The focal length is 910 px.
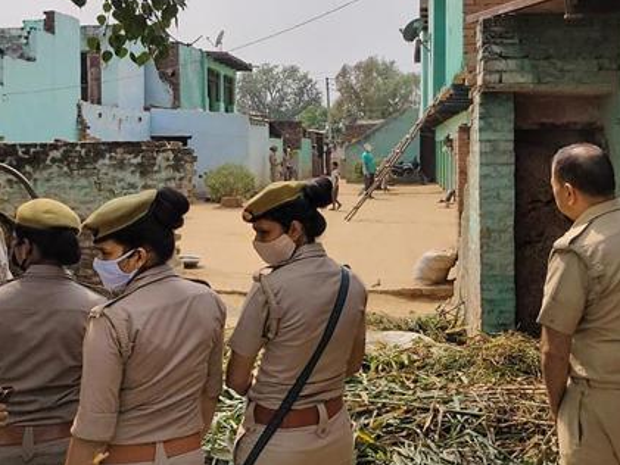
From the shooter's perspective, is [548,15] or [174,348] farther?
[548,15]

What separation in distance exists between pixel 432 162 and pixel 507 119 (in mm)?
32653

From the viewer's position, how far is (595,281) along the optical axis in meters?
3.15

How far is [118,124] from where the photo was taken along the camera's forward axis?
29680 millimetres

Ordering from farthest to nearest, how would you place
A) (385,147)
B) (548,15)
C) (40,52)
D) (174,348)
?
(385,147), (40,52), (548,15), (174,348)

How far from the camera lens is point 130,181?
35.1 feet

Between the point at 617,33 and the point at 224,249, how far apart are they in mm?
11941

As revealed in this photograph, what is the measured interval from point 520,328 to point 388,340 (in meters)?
1.02

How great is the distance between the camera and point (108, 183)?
1076 cm

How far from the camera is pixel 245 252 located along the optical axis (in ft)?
56.1

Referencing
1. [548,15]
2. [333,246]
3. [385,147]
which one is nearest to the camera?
[548,15]

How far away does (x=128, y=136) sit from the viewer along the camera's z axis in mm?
30583

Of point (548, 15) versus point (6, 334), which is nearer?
point (6, 334)

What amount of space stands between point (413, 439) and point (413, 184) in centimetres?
3299

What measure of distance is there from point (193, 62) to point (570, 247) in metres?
34.4

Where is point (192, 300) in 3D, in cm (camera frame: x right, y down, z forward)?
(-35, 20, 268)

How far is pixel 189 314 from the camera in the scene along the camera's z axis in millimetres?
2663

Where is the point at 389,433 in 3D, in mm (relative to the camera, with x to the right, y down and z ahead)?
(442, 1117, 5027)

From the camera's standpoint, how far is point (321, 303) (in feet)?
9.93

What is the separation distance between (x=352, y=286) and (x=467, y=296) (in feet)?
15.6

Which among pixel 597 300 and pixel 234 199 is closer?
pixel 597 300

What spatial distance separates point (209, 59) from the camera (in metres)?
38.1

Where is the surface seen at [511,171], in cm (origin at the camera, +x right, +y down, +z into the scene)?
(151, -46, 679)
